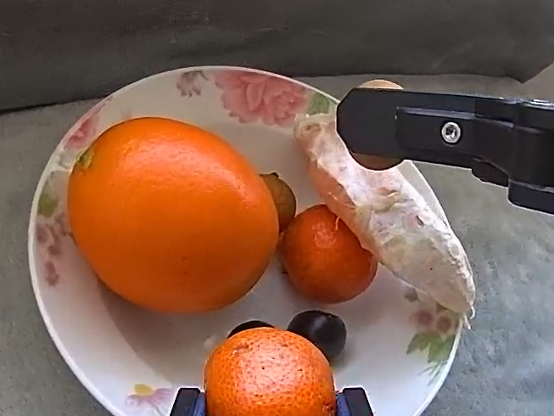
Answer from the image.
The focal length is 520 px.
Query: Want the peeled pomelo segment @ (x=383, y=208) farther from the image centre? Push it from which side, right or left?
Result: left
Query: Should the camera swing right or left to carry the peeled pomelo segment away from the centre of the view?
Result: left
